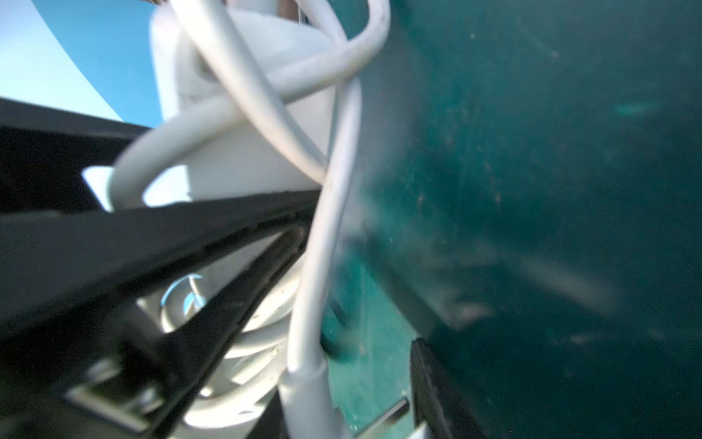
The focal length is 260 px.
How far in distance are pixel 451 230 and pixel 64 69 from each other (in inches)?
17.92

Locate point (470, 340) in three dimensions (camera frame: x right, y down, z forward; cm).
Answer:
(3.7, 3.5, 8.1)

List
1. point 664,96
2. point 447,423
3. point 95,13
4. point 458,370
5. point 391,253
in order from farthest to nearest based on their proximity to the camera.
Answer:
point 95,13 → point 391,253 → point 458,370 → point 447,423 → point 664,96

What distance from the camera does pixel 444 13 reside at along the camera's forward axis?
7.0 cm

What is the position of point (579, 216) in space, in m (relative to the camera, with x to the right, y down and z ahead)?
(0.048, -0.001, 0.054)

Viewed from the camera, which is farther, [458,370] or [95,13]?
[95,13]

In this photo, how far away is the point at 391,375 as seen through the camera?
0.116m

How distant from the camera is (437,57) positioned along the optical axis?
74 millimetres

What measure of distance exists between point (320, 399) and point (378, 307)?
0.054 metres

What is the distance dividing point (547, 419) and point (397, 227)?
6.6 cm

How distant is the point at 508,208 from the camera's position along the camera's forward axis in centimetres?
6.6

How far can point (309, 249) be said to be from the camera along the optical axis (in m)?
0.071

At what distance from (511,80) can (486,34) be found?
0.013m

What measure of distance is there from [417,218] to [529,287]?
3.9 cm

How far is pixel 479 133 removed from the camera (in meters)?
0.068

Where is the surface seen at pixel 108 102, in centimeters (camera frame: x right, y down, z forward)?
(-30.3, -13.6, 33.2)

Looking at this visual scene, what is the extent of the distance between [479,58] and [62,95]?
1.511 ft

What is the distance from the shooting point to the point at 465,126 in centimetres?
7.1

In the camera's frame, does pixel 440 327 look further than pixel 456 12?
Yes

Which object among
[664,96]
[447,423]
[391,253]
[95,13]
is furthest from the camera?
[95,13]

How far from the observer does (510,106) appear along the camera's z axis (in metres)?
0.060

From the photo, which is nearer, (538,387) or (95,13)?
(538,387)

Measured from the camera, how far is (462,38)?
6.7 cm
